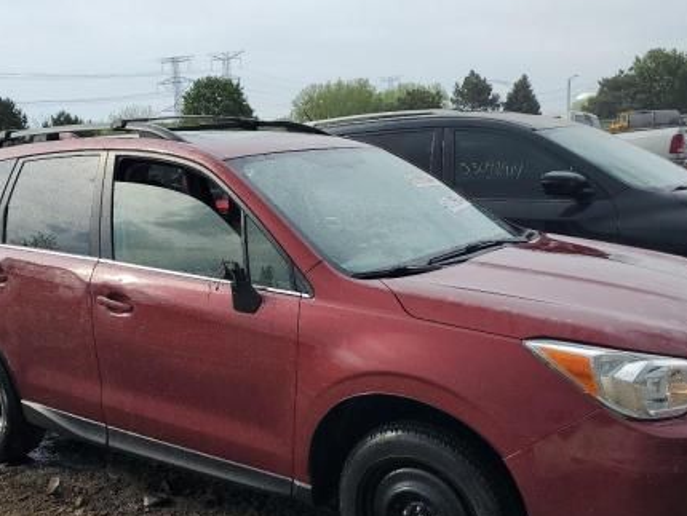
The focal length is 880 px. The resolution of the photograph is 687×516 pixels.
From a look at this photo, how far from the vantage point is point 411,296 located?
10.4 ft

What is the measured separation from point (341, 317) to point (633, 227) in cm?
305

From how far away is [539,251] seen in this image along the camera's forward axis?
13.0 feet

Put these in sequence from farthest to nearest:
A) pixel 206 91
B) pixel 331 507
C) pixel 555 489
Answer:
pixel 206 91 > pixel 331 507 > pixel 555 489

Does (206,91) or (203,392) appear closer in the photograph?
(203,392)

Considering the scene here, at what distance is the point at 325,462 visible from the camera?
3.43 meters

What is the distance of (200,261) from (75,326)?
824 millimetres

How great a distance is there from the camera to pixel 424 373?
3.02 m

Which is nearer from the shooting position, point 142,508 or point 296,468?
point 296,468

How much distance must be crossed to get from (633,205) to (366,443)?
3.23 meters

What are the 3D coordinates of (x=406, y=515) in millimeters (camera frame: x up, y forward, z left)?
(-946, 3199, -232)

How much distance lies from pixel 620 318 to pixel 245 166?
1.71 m

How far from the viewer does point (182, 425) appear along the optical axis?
3783 mm

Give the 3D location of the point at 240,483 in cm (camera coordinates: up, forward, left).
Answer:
(-94, 364, 43)

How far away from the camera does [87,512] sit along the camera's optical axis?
13.9 feet

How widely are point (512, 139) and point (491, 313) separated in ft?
11.0

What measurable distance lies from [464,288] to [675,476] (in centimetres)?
96

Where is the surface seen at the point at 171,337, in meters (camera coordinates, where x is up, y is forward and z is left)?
(-0.34, 3.74, 0.73)

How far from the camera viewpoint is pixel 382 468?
3.22 meters

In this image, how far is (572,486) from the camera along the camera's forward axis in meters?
2.79

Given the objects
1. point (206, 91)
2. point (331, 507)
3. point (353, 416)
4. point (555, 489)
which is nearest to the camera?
point (555, 489)

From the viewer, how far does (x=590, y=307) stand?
303cm

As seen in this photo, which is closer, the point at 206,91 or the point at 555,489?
the point at 555,489
